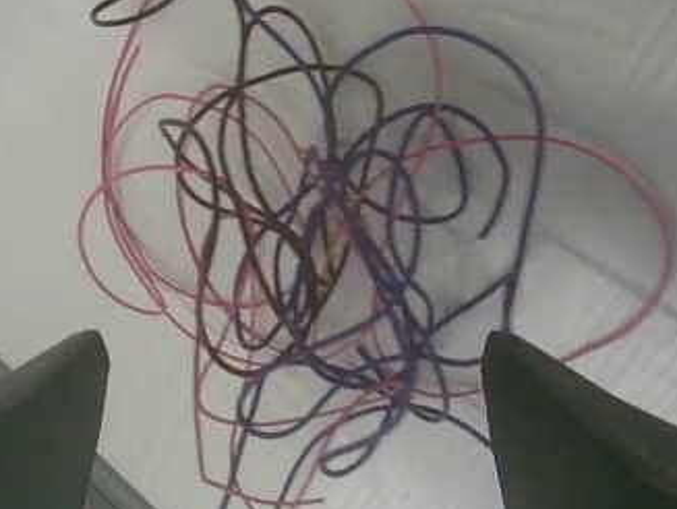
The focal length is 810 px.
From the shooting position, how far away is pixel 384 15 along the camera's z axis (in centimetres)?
21.9

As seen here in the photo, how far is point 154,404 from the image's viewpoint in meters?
0.288

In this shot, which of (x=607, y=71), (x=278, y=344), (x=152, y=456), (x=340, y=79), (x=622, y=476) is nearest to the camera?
(x=622, y=476)

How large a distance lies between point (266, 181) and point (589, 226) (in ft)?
0.311

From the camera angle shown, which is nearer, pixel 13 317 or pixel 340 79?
pixel 340 79

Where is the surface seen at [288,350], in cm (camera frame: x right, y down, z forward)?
(-1.5, 3.0, 25.7)

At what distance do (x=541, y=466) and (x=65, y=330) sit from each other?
8.77 inches

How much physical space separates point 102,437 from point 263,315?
0.094 m

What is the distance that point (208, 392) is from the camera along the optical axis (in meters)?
0.276

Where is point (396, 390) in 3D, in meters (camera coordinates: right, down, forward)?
(0.018, 0.040, 0.244)

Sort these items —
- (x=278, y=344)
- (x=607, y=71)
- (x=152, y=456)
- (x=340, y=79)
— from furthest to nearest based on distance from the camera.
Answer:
1. (x=152, y=456)
2. (x=278, y=344)
3. (x=340, y=79)
4. (x=607, y=71)

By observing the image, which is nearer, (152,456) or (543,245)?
(543,245)

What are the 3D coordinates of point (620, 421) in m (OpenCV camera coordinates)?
(0.035, 0.021, 0.103)

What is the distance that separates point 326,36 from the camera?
228 millimetres

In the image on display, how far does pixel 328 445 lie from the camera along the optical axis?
0.851 ft

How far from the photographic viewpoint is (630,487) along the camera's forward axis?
88 mm

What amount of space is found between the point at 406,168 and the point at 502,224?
1.19 inches

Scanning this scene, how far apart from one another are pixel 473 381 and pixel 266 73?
10.8 centimetres

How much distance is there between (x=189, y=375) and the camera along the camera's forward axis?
278 millimetres

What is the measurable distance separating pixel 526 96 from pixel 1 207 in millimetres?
197

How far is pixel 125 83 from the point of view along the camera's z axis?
261 millimetres

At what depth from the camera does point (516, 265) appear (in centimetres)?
21.9

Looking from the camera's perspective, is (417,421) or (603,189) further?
(417,421)
